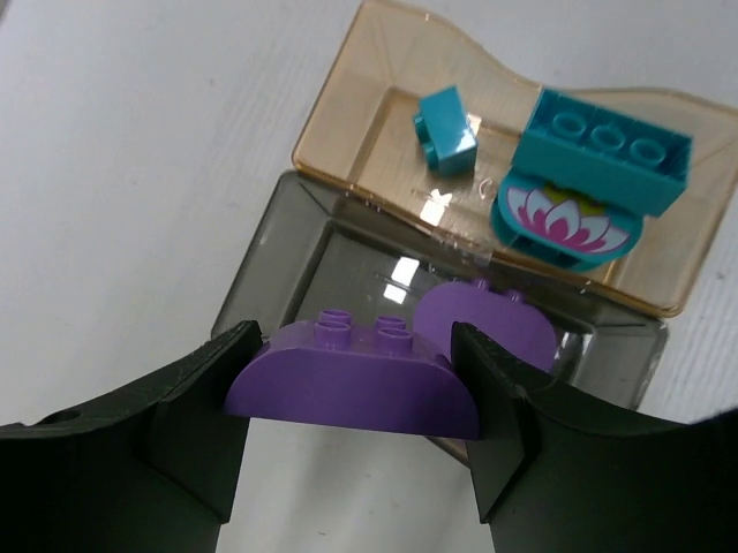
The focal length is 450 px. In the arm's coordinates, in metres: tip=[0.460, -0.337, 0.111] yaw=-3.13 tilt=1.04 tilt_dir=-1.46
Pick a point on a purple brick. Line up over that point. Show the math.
Purple brick: at (329, 371)
Spot straight below the gripper: (354, 332)
Error right in the image ≈ 0.005 m (measured in the arm's xy plane; from this camera angle, the point appears left of the landing spot)
Error up in the image ≈ -0.011 m
Image right, in the arm's axes = (cos(yaw), sin(yaw)) = (cos(-3.13), sin(-3.13)) = (-1.000, -0.012)
Image up, in the arm's axes = (-sin(yaw), cos(yaw)) = (0.012, -1.000)
Move = error right × image right + error up × image up = 0.005 × (-1.000, -0.012) + (-0.011) × (0.012, -1.000) = (-0.005, 0.011) m
Goal = tip + move = (0.460, -0.337) + (-0.005, 0.011) = (0.455, -0.326) m
Length of the move = √((-0.005)² + 0.011²) = 0.012 m
Lined up before the move (within 0.02 m)? 0.012 < 0.02, so yes
